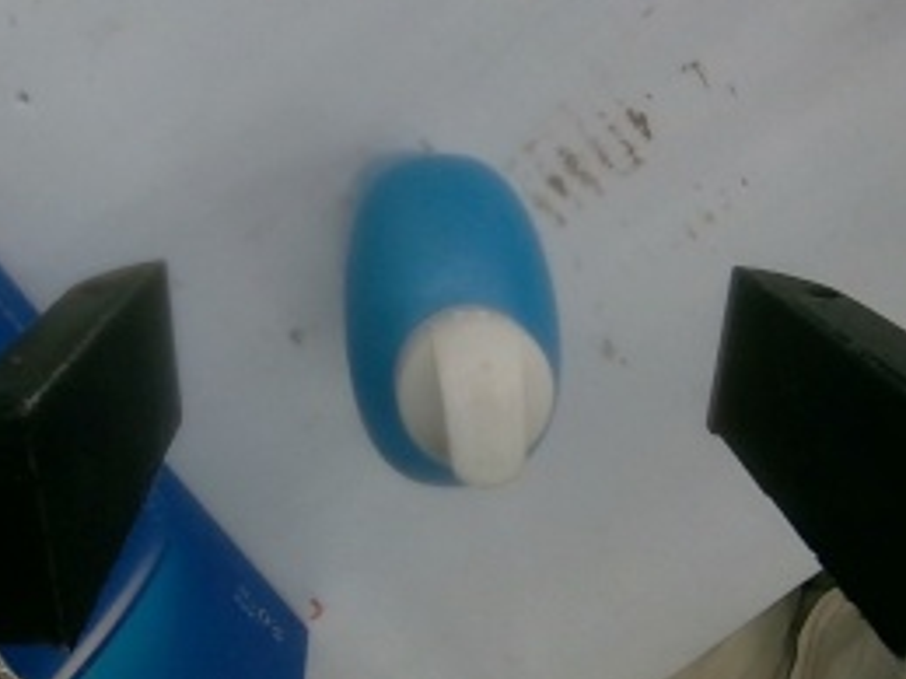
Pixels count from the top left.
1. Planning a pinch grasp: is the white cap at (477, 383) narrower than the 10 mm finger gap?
Nope
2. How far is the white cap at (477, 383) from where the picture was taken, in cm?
Approx. 15.4 cm
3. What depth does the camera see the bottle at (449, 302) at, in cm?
Approx. 17.3 cm
